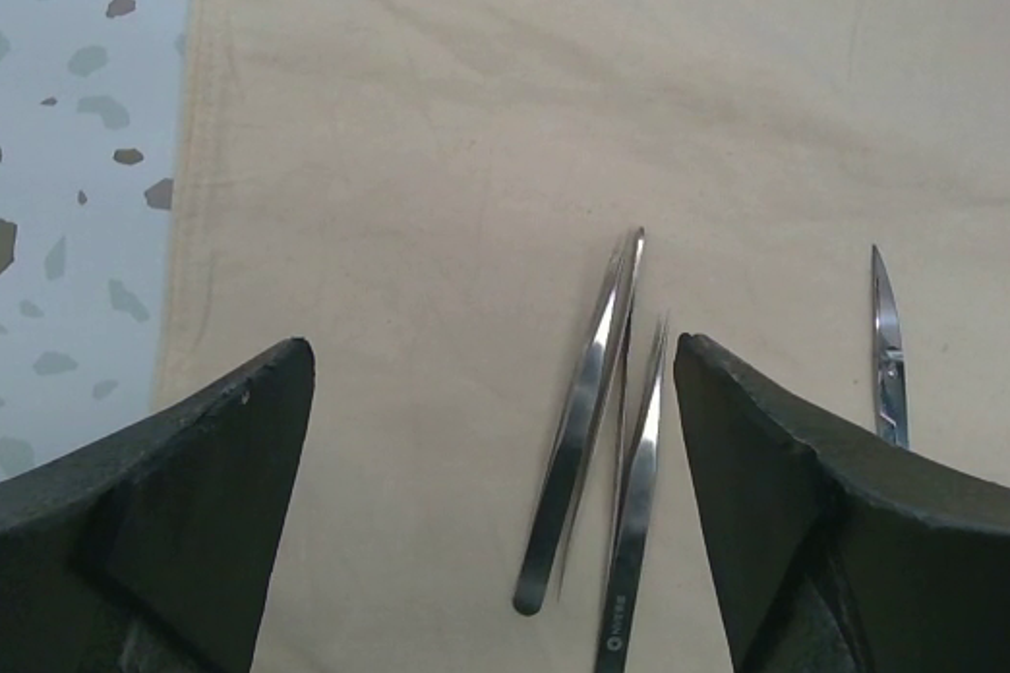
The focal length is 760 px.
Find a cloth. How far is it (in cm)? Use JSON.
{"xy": [784, 16], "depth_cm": 29.4}
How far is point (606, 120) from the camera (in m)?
0.281
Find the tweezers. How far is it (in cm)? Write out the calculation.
Position in the image: (598, 360)
Edges: (523, 614), (638, 229)
Size in the image = √((638 − 523)² + (614 − 229)²) = 402 px
Actual size ≈ 13.8 cm
Depth = focal length × actual size / size in the image = 760 × 13.8 / 402 = 26.1 cm
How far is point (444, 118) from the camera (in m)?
0.277
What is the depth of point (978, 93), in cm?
29.6
